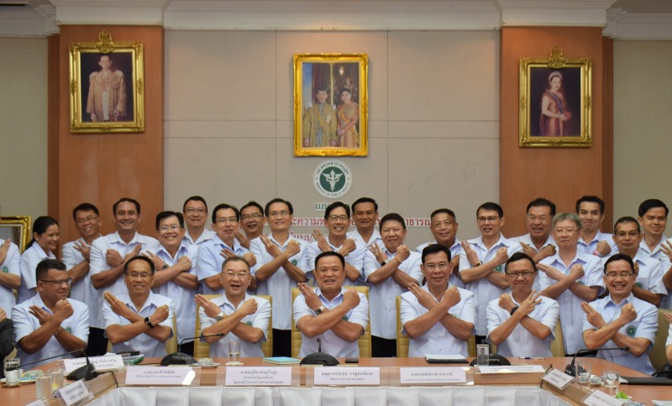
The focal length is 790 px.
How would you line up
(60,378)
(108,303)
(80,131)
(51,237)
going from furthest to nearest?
(80,131), (51,237), (108,303), (60,378)

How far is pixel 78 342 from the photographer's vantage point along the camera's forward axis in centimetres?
441

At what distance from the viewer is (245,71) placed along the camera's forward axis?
7051mm

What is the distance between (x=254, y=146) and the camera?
706 cm

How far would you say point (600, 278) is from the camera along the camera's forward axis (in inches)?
193

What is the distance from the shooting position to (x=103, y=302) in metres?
4.98

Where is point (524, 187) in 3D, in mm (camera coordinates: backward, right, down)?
(-6902, 1651, -132)

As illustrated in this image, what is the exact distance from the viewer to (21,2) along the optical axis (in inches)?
282

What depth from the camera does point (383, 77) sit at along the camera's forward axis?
705 cm

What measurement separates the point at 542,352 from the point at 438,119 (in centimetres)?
309

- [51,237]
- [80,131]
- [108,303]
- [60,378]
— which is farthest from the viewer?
[80,131]

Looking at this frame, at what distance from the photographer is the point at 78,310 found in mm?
4551

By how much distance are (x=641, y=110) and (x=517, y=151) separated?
4.87 feet

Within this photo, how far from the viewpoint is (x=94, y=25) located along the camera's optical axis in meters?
6.87

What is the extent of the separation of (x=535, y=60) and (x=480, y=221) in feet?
7.30

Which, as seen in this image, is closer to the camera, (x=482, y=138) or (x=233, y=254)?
(x=233, y=254)

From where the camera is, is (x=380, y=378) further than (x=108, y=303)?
No

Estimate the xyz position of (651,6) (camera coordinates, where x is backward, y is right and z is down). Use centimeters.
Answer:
(-718, 287, -179)

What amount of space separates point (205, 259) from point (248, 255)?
0.28 metres

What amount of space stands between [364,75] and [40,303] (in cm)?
357

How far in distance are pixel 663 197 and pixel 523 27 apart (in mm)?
2154

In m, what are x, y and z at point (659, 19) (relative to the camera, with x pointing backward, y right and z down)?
(-7.42, 3.05, -1.72)

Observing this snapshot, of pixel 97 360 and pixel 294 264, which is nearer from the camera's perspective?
pixel 97 360
